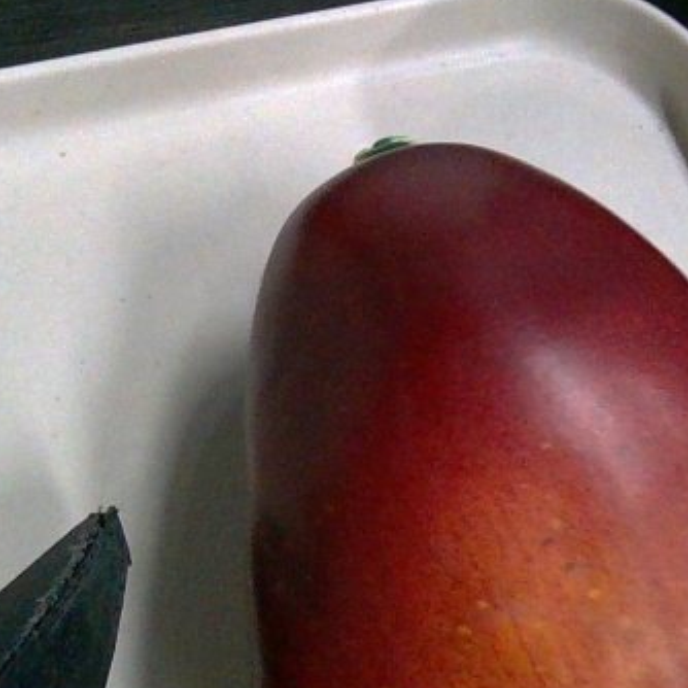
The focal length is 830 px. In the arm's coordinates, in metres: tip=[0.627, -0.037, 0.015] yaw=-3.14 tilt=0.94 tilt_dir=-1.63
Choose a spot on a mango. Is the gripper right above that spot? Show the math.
Mango: at (530, 520)
Spot straight below the gripper: (452, 519)
Gap right in the picture: about 0.002 m
Gap up in the picture: about -0.006 m
Picture right, in the arm's axes = (cos(yaw), sin(yaw)) = (cos(-3.14), sin(-3.14)) = (-1.000, -0.002)
Picture up, in the arm's axes = (-sin(yaw), cos(yaw)) = (0.002, -1.000)
Move = gap right * picture right + gap up * picture up = 0.002 * (-1.000, -0.002) + (-0.006) * (0.002, -1.000) = (-0.002, 0.006) m
Goal = tip + move = (0.627, -0.037) + (-0.002, 0.006) = (0.625, -0.031) m
Length of the move = sqrt((-0.002)^2 + 0.006^2) = 0.006 m
Lined up (within 0.02 m)? 0.006 < 0.02, so yes
